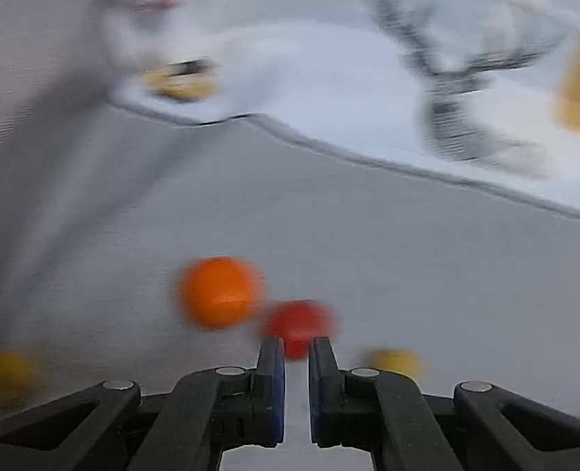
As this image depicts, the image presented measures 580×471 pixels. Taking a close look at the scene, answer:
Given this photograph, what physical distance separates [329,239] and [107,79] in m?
0.184

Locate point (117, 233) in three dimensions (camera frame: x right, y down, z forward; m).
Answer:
(-0.102, -0.001, 0.292)

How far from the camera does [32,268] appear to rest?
0.893 feet

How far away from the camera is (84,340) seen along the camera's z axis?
252 millimetres

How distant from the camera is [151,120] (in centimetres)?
35.9

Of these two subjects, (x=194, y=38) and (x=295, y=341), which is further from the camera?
(x=194, y=38)

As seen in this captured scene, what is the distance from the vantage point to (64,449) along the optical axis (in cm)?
6.7

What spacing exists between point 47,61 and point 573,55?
0.454 metres

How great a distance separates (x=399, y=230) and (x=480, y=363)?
103 mm

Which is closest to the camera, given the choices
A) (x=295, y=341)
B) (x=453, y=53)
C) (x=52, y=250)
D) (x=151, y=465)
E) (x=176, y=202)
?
(x=151, y=465)

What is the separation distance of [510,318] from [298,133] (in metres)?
0.197

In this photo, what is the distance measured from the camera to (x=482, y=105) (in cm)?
44.3

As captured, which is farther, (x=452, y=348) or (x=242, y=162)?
(x=242, y=162)

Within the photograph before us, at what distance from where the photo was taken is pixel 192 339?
26.5 centimetres

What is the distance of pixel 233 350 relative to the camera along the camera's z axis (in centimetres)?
26.5

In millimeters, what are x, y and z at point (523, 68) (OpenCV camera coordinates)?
(227, -162, 443)

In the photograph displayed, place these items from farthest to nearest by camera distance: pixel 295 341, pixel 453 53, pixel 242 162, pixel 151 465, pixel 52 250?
pixel 453 53 > pixel 242 162 > pixel 52 250 > pixel 295 341 > pixel 151 465

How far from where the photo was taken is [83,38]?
0.263m

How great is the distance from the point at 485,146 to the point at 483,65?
0.093 metres

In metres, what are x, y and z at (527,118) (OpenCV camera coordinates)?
(0.227, -0.112, 0.445)

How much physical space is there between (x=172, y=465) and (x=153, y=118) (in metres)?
0.328

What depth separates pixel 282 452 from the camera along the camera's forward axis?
237 millimetres

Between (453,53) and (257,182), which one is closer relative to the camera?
(257,182)
